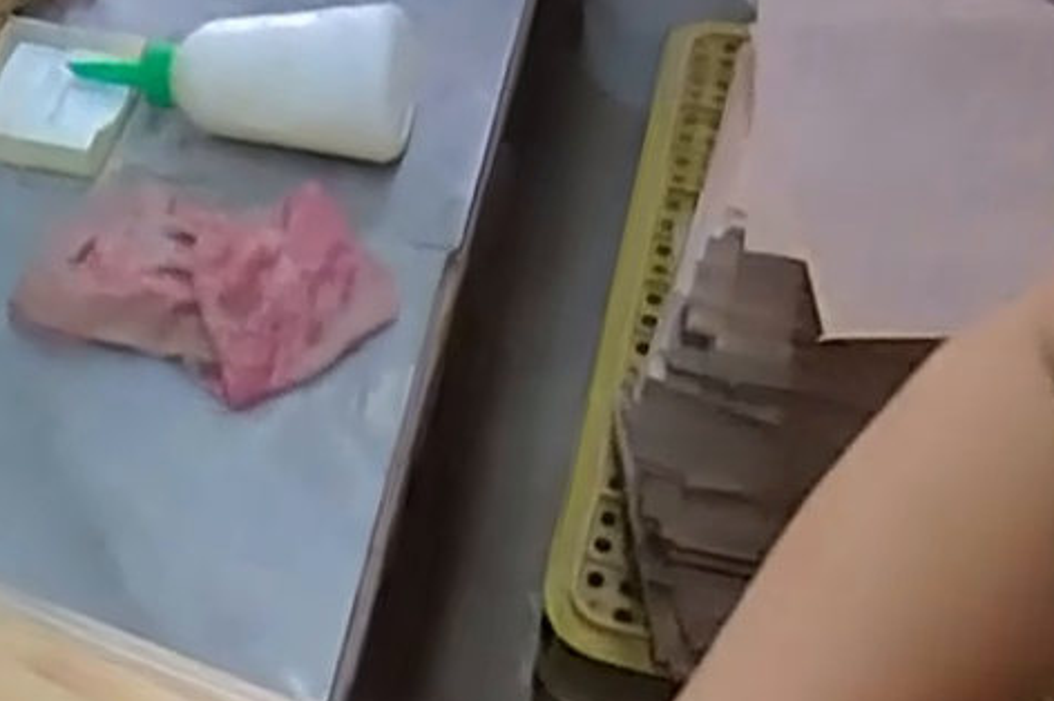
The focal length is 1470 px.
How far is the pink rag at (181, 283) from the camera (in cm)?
58.9
